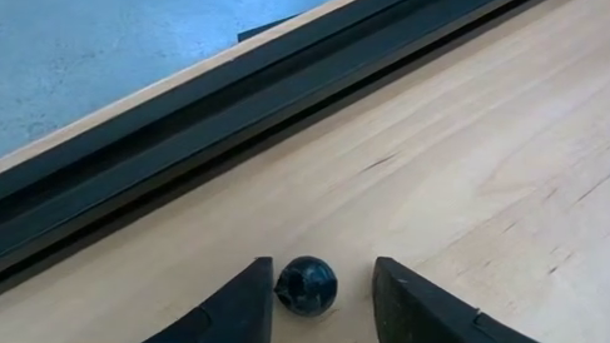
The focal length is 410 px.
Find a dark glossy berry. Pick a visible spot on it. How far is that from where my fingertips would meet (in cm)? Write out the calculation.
Where the fingertips would meet: at (319, 279), depth ≈ 11.0 cm
Dark glossy berry: at (305, 286), depth ≈ 9.7 cm
Ahead = object depth − fingertip depth = 9.7 − 11.0 = -1.3 cm
Right of the fingertips ≈ -0.5 cm
Down from the fingertips ≈ 0.0 cm
Straight-line distance = √(ahead² + right² + down²) = √((-1.3)² + (-0.5)² + 0.0²) = 1.4 cm
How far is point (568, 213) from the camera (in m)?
0.116
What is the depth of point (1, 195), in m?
0.096
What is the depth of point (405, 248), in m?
0.110
